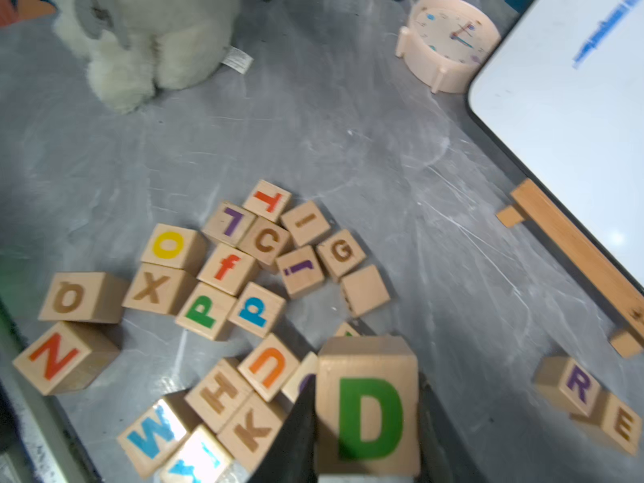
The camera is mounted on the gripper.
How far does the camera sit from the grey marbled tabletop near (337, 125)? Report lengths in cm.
Looks like 30.2 cm.

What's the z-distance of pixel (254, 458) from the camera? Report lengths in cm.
Looks like 17.5 cm.

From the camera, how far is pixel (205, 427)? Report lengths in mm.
Estimated at 179 mm.

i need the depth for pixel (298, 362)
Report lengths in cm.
It's 19.2 cm away.

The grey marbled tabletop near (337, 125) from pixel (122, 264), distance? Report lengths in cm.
About 23.1 cm, straight-line.

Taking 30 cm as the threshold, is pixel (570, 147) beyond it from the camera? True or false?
false

